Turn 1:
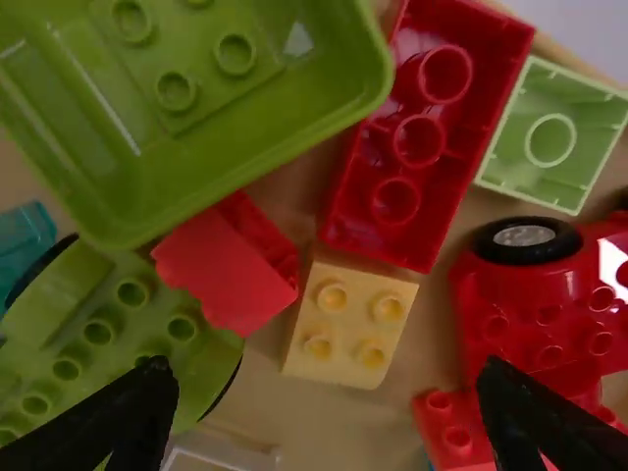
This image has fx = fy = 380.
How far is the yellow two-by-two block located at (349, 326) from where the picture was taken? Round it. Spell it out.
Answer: twelve centimetres
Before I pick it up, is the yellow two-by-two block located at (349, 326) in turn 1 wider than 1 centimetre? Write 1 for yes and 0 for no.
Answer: 1
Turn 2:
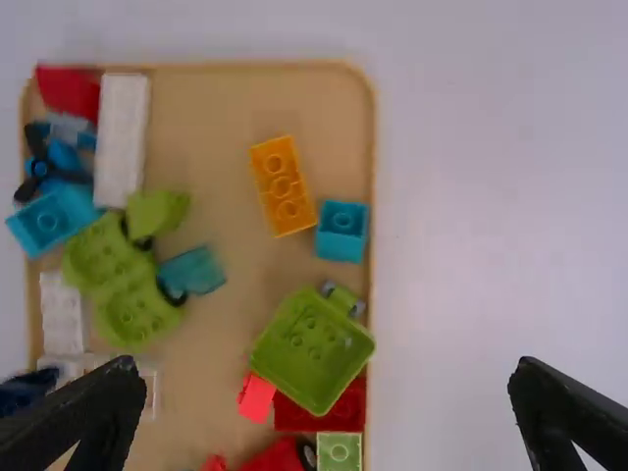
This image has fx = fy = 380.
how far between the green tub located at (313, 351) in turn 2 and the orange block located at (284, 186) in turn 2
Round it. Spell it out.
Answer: eleven centimetres
